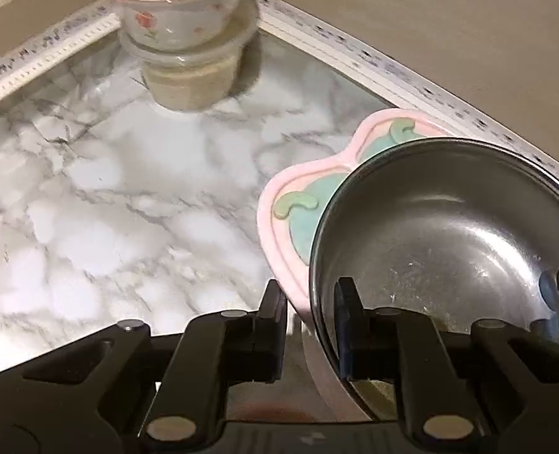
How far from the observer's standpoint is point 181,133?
0.378m

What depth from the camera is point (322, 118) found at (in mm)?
393

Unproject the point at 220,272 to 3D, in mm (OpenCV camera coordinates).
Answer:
(-40, 31, 314)

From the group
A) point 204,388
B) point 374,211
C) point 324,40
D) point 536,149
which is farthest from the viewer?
point 324,40

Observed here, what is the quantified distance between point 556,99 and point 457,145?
143 mm

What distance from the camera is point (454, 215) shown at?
0.184m

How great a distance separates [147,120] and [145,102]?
24mm

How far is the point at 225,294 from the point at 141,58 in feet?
0.599

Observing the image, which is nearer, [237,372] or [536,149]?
[237,372]

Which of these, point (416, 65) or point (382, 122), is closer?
point (382, 122)

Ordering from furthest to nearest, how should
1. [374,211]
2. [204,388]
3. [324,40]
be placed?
[324,40] → [374,211] → [204,388]

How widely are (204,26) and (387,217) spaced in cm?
21.3

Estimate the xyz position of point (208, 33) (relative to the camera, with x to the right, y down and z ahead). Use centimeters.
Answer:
(-5.3, -13.9, 32.0)

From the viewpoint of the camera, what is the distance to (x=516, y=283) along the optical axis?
18.0 cm

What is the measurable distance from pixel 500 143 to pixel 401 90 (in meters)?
0.084

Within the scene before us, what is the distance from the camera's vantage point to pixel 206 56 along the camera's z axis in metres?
0.333

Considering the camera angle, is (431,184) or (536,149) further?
(536,149)

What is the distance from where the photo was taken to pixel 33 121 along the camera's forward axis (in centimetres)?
36.6

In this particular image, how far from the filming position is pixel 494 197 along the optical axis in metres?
0.180

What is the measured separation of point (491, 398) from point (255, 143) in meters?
0.320

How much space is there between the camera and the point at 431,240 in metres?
0.183

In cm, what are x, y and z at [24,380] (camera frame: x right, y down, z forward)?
(-4.4, 2.7, 7.0)

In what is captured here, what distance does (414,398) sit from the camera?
70 millimetres
